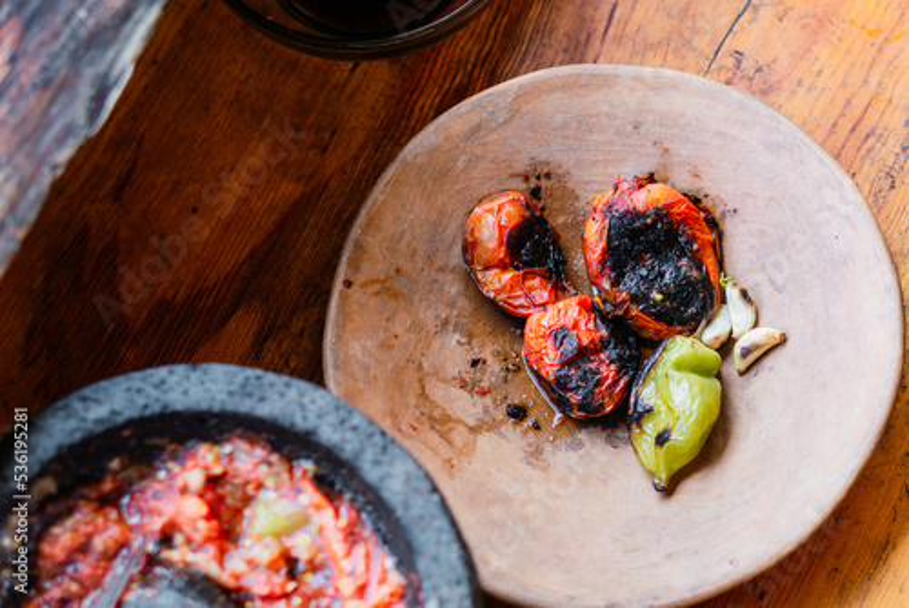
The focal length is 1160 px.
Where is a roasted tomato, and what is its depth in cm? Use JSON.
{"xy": [653, 257], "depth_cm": 46.6}
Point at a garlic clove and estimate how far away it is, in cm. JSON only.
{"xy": [740, 308], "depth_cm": 46.3}
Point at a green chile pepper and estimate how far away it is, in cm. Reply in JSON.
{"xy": [675, 406], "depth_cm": 44.5}
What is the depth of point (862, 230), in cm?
44.6
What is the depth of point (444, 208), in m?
0.471
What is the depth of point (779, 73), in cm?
49.5
